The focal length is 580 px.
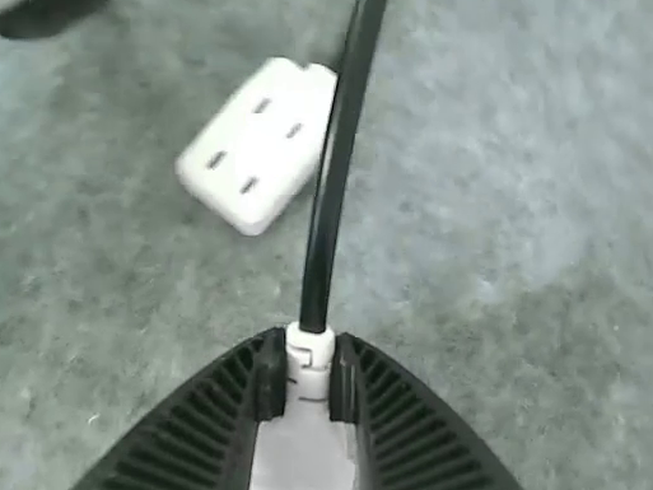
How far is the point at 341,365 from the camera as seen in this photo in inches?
4.65

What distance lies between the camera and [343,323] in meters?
0.193

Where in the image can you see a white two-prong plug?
(301, 455)

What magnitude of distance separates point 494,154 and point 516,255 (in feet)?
0.117

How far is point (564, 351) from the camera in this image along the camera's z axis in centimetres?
19.7

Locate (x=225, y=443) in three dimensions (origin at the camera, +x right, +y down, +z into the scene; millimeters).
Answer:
(-17, 33, 95)

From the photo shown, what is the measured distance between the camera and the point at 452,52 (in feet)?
0.666

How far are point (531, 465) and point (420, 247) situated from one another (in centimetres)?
8.1

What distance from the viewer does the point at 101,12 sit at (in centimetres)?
19.5

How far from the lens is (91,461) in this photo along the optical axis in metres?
0.184

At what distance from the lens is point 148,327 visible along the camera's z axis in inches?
7.43

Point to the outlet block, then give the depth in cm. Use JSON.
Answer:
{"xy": [257, 159], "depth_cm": 18.0}

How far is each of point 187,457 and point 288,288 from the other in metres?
0.105

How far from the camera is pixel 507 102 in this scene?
0.203 metres

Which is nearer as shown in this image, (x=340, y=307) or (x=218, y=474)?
(x=218, y=474)

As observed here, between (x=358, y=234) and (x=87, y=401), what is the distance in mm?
103

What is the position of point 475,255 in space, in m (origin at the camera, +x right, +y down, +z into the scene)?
(0.051, 0.003, 0.198)
